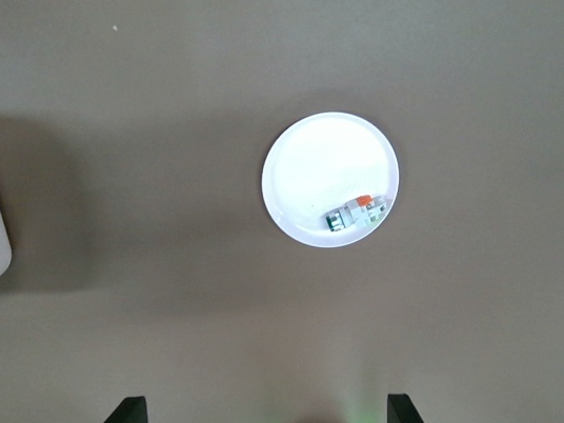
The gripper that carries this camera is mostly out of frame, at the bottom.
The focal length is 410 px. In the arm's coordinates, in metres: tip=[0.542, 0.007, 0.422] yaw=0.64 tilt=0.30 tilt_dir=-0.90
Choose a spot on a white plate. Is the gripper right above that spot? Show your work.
White plate: pixel (333, 158)
Going straight down, the gripper lands at: (280, 173)
Offset right in the picture ≈ 0.070 m
Offset up in the picture ≈ 0.019 m
Picture right, in the arm's axes = (cos(yaw), sin(yaw)) = (cos(0.64), sin(0.64)) = (0.802, 0.597)
Picture up, in the arm's axes = (-sin(yaw), cos(yaw)) = (-0.597, 0.802)
Move = offset right * picture right + offset up * picture up = 0.070 * (0.802, 0.597) + 0.019 * (-0.597, 0.802) = (0.045, 0.057) m
Target = tip + move = (0.542, 0.007) + (0.045, 0.057) = (0.587, 0.064) m
Length of the move = sqrt(0.045^2 + 0.057^2) = 0.073 m
Lined up (within 0.02 m)? 0.073 >= 0.02, so no
